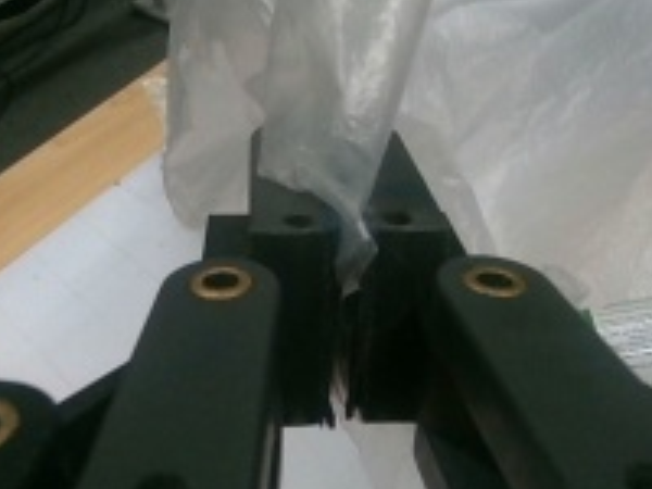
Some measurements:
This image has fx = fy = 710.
the depth at the spot at pixel (614, 187)? Report lengths in metres.
Answer:
0.311
Find the distance between the spot at pixel (102, 337) and the spot at pixel (464, 330). Report lengths in metres.
Answer:
0.267
How far is the spot at pixel (66, 79) from me, looking through this camera? Report lengths in metres.
Answer:
1.703
Which of the spot at pixel (102, 337) and the spot at pixel (343, 27) is at the front, depth-wise?
Answer:
spot at pixel (343, 27)
Of the two, the spot at pixel (536, 373) and the spot at pixel (347, 295), which is closest to the camera?
Answer:
spot at pixel (536, 373)
